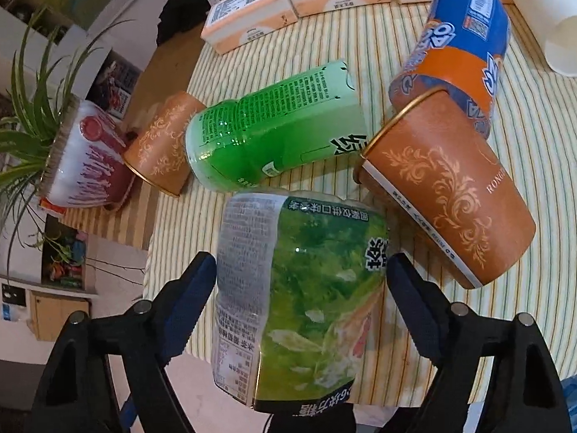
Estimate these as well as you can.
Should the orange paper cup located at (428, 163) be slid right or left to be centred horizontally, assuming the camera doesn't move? Left.
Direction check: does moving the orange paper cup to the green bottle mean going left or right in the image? Left.
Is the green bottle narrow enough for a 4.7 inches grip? Yes.
